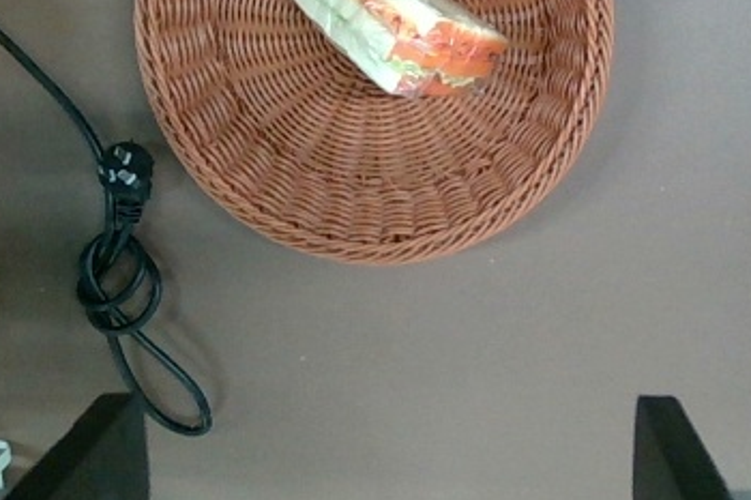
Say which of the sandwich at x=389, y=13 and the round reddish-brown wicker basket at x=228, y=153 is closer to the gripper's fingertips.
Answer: The answer is the sandwich.
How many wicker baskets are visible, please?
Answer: There is one wicker basket.
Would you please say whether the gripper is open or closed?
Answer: The gripper is open.
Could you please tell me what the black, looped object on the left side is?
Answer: It is a power cord with a plug, tied in a loose knot.
